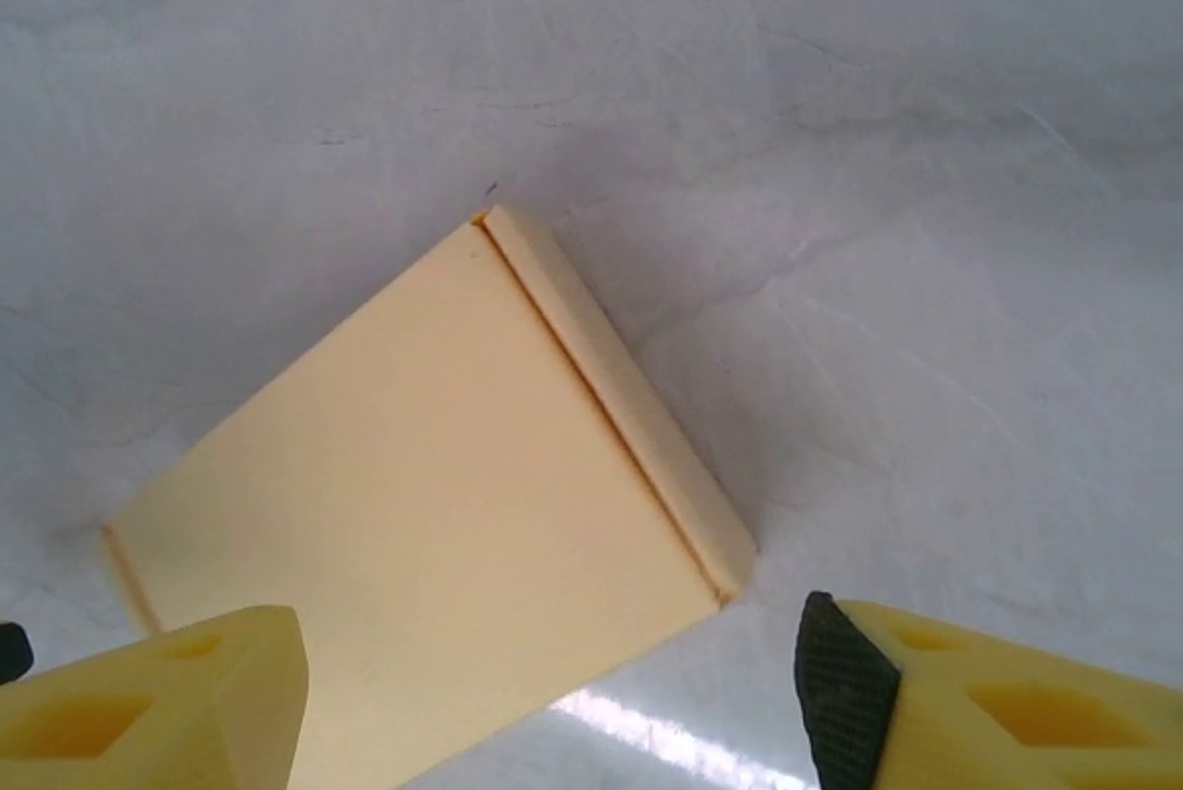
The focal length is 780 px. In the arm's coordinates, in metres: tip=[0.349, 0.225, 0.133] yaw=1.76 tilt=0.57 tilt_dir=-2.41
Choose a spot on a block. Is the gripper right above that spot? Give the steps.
Block: at (485, 517)
Going straight down, the gripper lands at: (665, 522)
Offset right in the image: about -0.042 m
Offset up in the image: about -0.001 m
Image right, in the arm's axes = (cos(yaw), sin(yaw)) = (cos(1.76), sin(1.76)) = (-0.188, 0.982)
Image up, in the arm's axes = (-sin(yaw), cos(yaw)) = (-0.982, -0.188)
Move = offset right * image right + offset up * image up = -0.042 * (-0.188, 0.982) + (-0.001) * (-0.982, -0.188) = (0.009, -0.041) m
Goal = tip + move = (0.349, 0.225) + (0.009, -0.041) = (0.358, 0.184) m
Length of the move = sqrt(0.009^2 + (-0.041)^2) = 0.042 m
Lined up (within 0.02 m)? 0.042 >= 0.02, so no
